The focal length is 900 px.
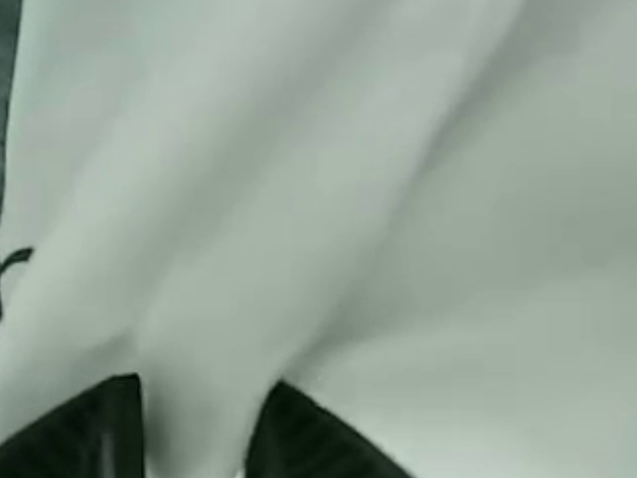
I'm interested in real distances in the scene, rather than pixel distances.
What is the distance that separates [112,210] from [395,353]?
53 millimetres

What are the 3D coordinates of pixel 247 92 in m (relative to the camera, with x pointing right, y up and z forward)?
(-0.011, 0.022, 0.135)

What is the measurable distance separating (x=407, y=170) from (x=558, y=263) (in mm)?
31

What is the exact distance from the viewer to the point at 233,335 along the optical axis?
147 millimetres

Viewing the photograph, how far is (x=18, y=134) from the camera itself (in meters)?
0.132

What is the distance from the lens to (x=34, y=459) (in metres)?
0.113

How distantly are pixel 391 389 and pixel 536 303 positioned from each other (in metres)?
0.028

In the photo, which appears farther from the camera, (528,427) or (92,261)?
(528,427)

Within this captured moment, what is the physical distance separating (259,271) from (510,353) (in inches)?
1.77

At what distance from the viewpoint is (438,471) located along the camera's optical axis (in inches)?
6.32

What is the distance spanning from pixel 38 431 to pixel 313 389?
0.050 m

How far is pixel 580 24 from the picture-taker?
0.467 feet

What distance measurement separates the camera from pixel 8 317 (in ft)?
0.464

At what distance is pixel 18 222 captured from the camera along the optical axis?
13.7cm

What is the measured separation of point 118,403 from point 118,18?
58 millimetres

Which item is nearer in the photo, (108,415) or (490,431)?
(108,415)

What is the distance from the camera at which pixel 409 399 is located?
6.14 inches

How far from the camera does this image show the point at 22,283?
0.140 m

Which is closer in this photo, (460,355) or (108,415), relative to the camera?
(108,415)

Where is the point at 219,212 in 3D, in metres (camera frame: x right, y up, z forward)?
(-0.016, 0.004, 0.142)

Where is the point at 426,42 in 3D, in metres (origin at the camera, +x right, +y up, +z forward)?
(0.016, 0.029, 0.137)
